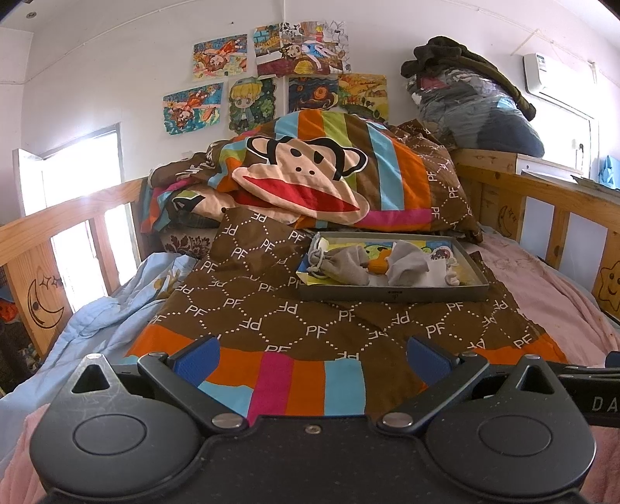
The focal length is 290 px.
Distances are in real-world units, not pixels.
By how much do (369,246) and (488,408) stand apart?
64.4 cm

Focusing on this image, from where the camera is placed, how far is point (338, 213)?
0.725 m

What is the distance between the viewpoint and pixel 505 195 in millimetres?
768

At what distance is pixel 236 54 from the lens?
122.0 cm

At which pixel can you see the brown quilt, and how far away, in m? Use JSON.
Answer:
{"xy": [271, 306], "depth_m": 0.492}

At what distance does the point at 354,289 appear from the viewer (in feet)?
1.633

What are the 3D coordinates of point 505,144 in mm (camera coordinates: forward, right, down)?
(893, 766, -494)

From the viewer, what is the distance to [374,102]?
1313 millimetres

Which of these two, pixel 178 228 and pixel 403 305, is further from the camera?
pixel 178 228

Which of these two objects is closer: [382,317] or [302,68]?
[382,317]

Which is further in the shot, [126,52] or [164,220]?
[126,52]

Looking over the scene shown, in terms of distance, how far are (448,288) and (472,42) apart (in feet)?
5.560

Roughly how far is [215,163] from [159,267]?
13.41 inches

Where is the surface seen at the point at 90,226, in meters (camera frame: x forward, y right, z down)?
(0.510, -0.506, -0.096)

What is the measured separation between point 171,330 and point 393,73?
1.554 metres

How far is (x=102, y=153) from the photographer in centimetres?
136.1

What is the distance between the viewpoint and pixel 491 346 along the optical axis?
1.161ft

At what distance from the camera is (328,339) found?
416 millimetres

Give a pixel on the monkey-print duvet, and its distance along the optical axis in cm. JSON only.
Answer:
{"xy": [310, 170], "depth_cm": 72.4}
